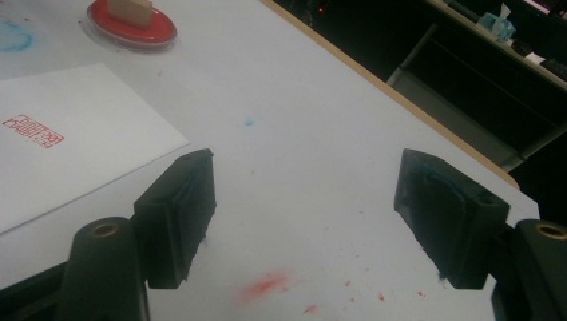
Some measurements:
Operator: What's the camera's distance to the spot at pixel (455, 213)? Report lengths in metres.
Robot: Approximately 0.072 m.
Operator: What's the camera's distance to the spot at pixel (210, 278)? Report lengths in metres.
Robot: Approximately 0.166 m.
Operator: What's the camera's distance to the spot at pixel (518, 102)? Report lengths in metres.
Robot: Approximately 1.367 m.
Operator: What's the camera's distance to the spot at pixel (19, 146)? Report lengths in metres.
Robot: Approximately 0.172 m.
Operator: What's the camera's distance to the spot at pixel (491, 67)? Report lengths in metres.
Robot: Approximately 1.378 m.
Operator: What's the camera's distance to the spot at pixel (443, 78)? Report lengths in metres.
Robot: Approximately 1.511 m.
